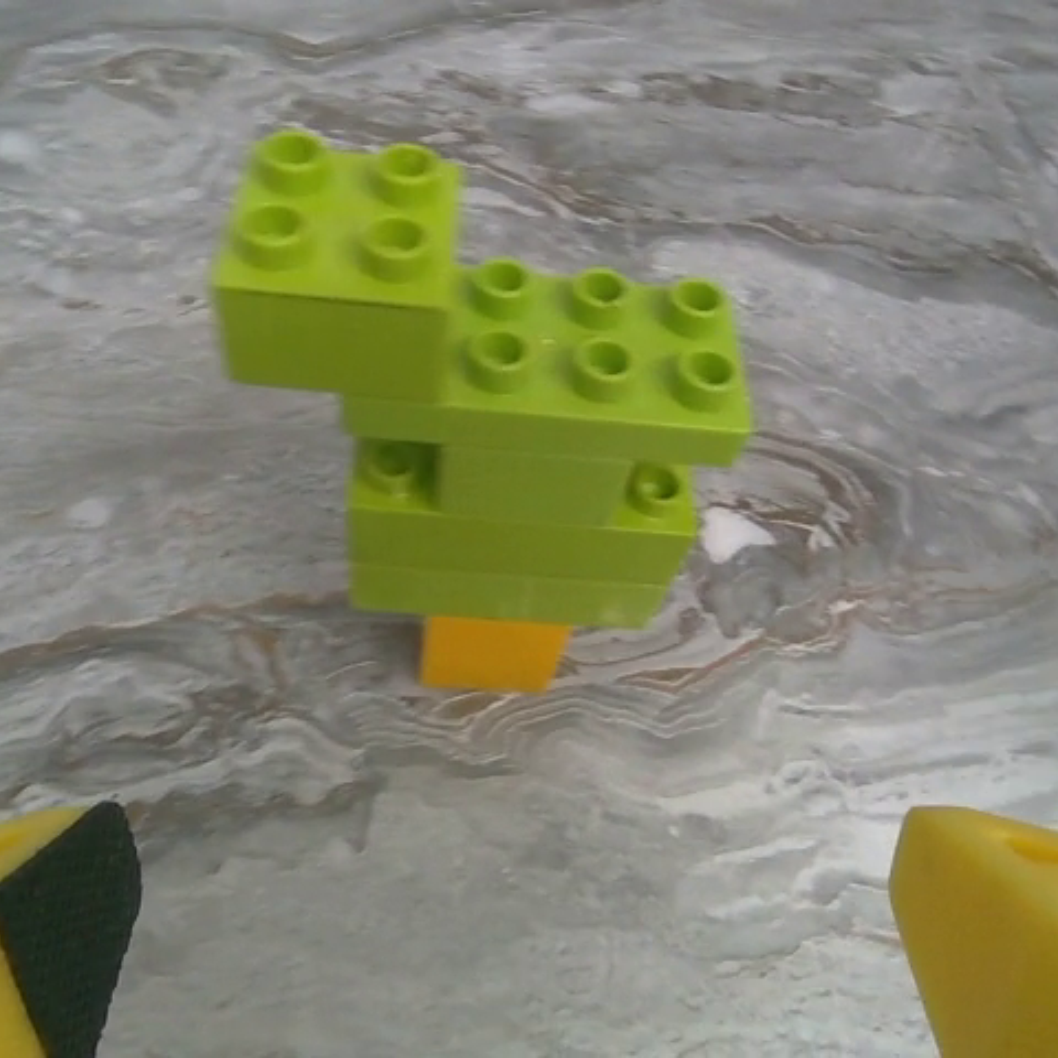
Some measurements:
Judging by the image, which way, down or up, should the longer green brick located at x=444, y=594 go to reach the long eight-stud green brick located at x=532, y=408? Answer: up
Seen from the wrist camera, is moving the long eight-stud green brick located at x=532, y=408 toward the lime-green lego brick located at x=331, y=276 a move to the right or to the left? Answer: left
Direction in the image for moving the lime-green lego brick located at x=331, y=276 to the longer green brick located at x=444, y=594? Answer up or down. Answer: down
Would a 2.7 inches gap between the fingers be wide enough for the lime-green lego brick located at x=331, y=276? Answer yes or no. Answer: yes
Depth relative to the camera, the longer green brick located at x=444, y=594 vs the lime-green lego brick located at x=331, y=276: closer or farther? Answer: farther
